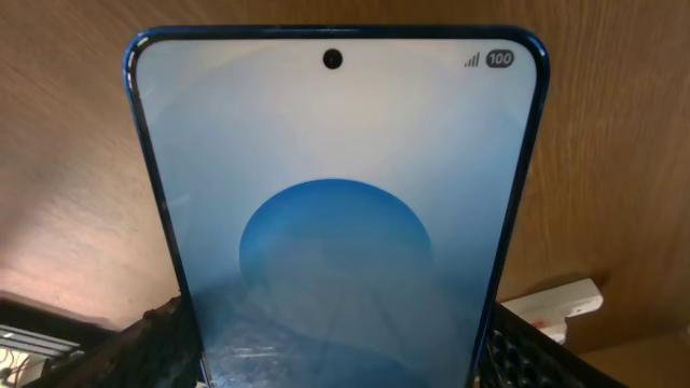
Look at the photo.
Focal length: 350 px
Input: At what distance from the camera does pixel (181, 253) appear? In inches, please. Format: JSON
Output: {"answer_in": 3.1}
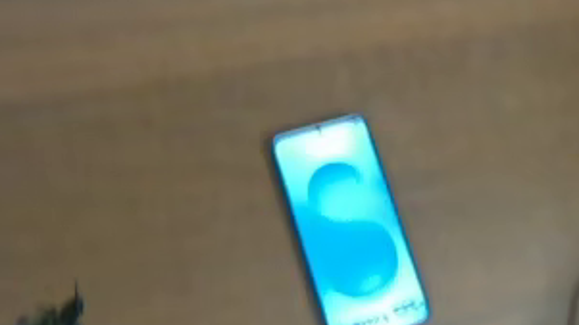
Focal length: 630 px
Input: At what distance from the camera does pixel (570, 293) appear? In inches, please. Format: JSON
Output: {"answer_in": 18.5}
